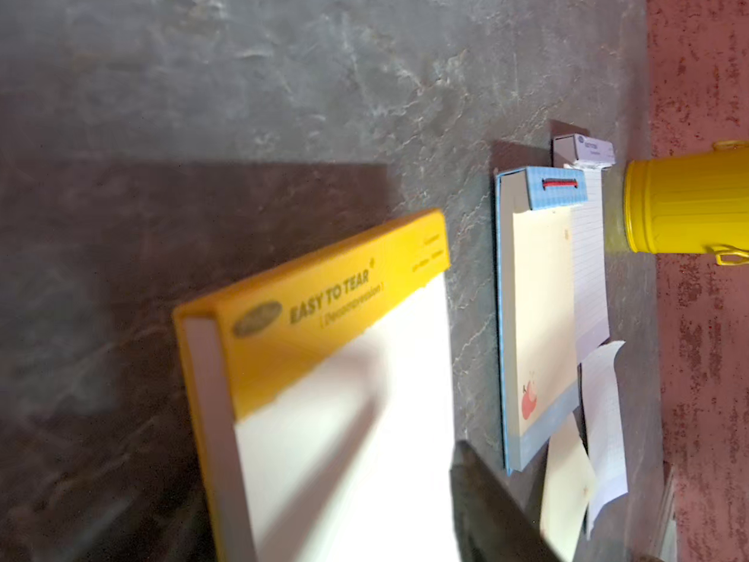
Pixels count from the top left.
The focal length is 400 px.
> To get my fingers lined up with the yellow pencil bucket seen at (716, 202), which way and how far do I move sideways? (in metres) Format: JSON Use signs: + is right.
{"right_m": 0.339}
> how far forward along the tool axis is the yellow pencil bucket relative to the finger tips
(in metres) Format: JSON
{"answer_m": 0.266}
